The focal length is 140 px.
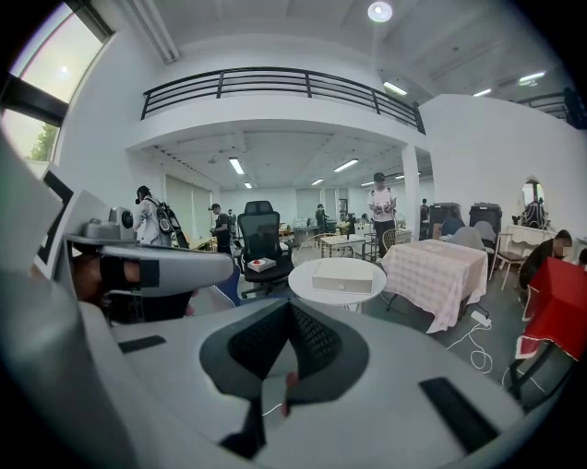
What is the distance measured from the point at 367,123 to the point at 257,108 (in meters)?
1.842

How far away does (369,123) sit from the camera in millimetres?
1893

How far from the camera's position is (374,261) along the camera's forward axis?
2.770 m

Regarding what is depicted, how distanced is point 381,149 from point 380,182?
7.165ft

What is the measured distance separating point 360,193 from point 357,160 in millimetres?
2698

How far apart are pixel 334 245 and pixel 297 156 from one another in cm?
296.5

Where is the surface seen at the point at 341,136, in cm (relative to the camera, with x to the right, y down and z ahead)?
(97.1, -195.1, 236.9)

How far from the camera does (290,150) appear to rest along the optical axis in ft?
10.849

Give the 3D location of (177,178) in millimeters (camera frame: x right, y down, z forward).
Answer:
(-3439, -1668, 3269)

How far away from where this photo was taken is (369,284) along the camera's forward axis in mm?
473

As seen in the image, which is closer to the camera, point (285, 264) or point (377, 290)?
point (377, 290)

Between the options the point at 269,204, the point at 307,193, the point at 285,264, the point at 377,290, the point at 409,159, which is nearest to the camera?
the point at 377,290

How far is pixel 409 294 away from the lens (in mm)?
842

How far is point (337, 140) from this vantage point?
8.384ft

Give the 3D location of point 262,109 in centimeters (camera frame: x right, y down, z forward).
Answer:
(-43.4, -177.7, 155.1)

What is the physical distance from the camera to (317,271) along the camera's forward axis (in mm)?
591

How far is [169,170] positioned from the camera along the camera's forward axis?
8.948 feet

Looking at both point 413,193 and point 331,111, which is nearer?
point 331,111

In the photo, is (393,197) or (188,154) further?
(188,154)

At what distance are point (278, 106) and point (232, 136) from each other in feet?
4.151

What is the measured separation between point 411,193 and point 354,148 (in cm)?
185.5

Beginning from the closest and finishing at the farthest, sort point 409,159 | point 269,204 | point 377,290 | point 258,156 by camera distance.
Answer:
point 377,290 < point 269,204 < point 409,159 < point 258,156

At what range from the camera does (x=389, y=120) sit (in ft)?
6.346
